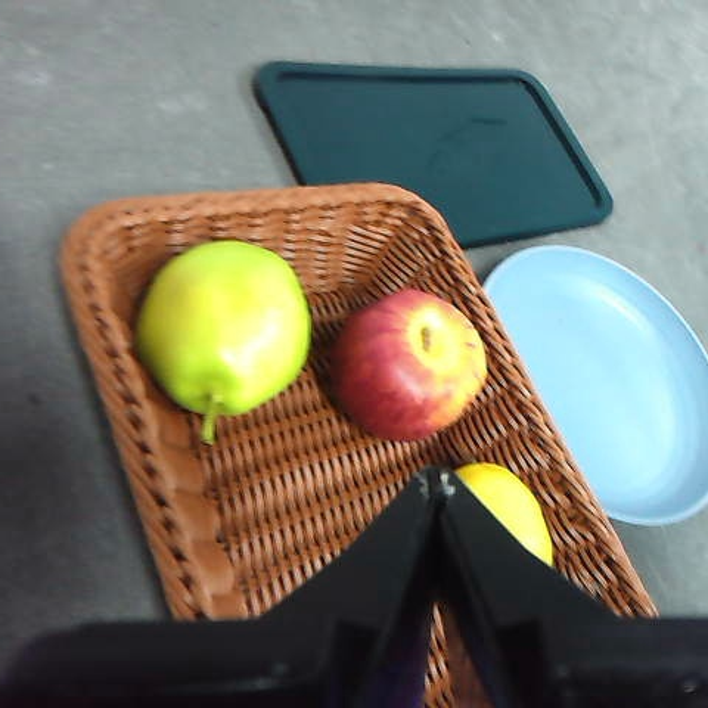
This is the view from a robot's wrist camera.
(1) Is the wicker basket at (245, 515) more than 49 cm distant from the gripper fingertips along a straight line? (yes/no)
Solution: no
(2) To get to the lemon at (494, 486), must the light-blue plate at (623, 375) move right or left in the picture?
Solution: left
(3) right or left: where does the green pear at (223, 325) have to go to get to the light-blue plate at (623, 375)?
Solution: right
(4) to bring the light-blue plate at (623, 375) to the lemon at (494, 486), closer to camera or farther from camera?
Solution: closer
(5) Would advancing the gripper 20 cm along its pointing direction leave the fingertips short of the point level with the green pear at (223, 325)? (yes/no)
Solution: no
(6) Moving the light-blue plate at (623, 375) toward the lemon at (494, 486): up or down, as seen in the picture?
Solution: down
